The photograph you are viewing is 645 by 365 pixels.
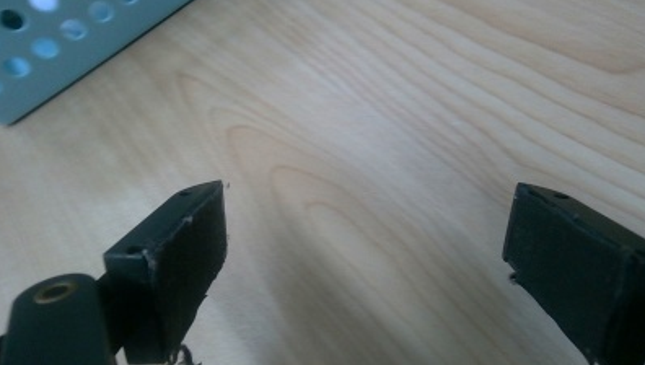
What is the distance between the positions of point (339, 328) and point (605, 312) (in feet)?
0.231

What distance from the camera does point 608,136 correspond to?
0.123 metres

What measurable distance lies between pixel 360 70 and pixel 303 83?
0.084 feet

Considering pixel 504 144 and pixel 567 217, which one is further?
pixel 504 144

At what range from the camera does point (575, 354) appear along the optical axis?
98 mm

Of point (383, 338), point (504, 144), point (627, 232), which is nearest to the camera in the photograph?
point (627, 232)

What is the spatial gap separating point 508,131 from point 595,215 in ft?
0.211

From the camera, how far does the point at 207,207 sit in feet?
0.283

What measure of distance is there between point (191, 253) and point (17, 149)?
0.505 ft

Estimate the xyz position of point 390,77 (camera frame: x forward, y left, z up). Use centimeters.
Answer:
(15.1, -2.9, 4.5)

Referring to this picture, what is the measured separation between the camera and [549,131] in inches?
5.02

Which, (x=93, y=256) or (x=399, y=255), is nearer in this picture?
(x=399, y=255)

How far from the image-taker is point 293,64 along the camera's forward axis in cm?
16.4

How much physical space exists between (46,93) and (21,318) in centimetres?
16.6

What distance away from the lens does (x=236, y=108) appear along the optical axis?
0.158 m

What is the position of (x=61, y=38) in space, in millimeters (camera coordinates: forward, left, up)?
(166, 121, 67)

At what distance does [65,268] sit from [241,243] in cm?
7.2

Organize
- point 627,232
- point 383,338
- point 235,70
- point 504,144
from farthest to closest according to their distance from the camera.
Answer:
point 235,70 > point 504,144 > point 383,338 > point 627,232

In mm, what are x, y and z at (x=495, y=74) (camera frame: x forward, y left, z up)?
(142, -71, 44)

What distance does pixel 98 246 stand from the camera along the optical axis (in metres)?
0.140

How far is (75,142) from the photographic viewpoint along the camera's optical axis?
166 mm

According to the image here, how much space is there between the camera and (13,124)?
179mm
